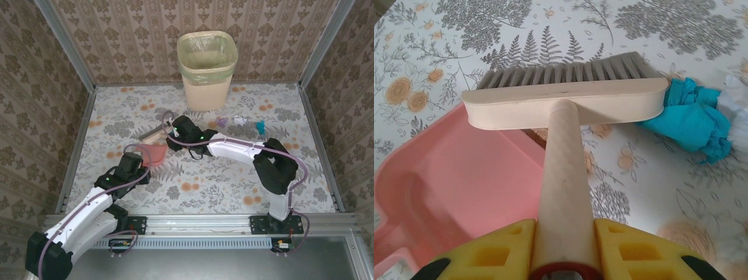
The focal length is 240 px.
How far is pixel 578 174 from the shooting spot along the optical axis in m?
0.109

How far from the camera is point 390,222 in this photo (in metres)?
0.174

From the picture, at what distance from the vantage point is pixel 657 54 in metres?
0.230

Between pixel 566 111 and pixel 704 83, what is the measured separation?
14.0 cm

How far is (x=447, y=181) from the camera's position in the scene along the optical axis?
22.2 centimetres

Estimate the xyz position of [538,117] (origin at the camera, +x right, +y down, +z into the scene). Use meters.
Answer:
(-0.016, -0.016, 0.175)

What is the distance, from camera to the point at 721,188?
0.592ft

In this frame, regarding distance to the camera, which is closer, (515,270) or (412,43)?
(515,270)

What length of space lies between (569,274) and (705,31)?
0.825 feet

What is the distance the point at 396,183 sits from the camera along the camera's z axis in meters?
0.208

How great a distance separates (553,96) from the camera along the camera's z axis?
6.61 inches

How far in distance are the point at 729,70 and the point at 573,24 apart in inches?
6.45

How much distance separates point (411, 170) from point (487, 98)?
116 mm

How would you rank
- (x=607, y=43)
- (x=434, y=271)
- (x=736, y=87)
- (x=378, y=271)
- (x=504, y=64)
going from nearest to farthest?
(x=434, y=271), (x=378, y=271), (x=736, y=87), (x=607, y=43), (x=504, y=64)

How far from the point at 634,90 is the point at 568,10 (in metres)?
0.166

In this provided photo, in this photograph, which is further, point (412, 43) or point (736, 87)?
point (412, 43)

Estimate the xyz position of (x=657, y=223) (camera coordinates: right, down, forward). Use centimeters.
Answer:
(7.6, 6.6, 18.4)

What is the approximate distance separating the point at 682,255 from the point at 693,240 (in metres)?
0.134

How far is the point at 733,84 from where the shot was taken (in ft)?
0.665

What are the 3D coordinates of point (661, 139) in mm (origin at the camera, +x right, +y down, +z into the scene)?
(87, -1, 204)

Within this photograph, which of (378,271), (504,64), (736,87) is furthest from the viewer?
(504,64)

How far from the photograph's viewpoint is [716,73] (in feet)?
0.690

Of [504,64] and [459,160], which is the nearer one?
[459,160]
